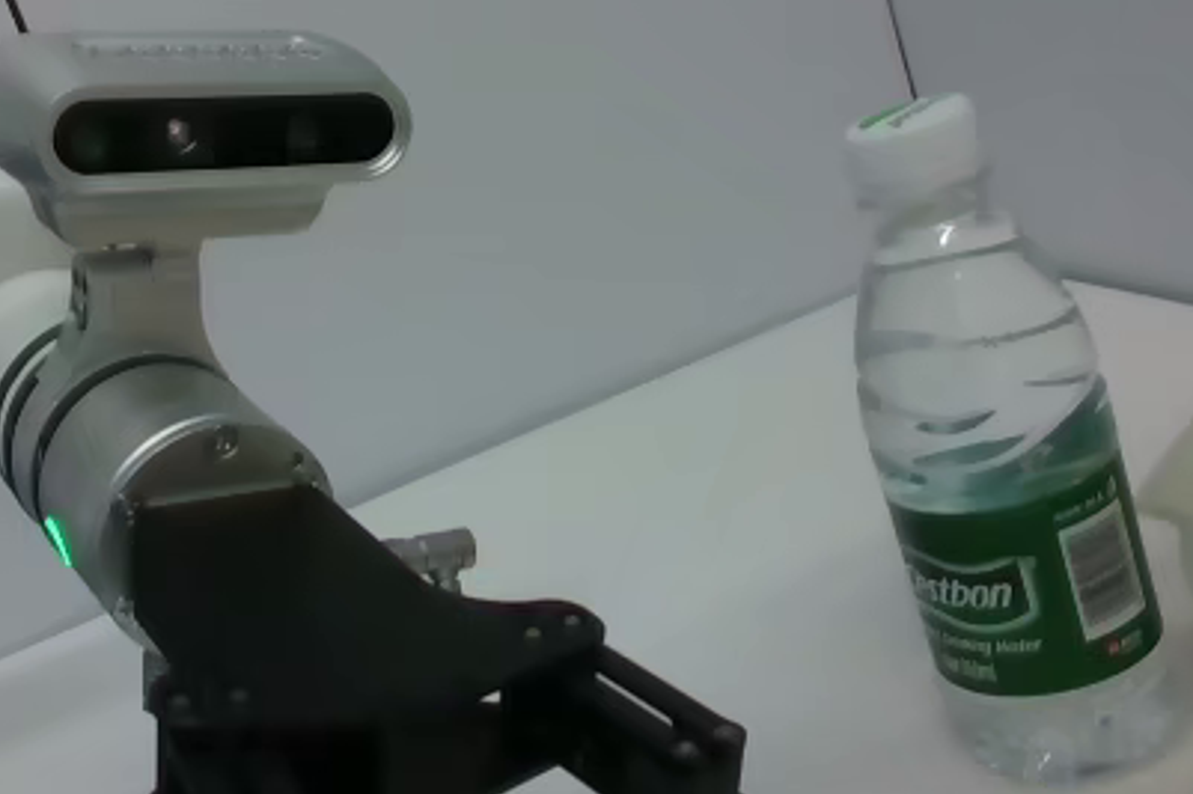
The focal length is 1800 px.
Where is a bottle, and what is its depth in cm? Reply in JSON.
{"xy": [1001, 471], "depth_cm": 44.1}
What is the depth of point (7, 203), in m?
0.49
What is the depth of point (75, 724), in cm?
74.1
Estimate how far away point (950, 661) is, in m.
0.47
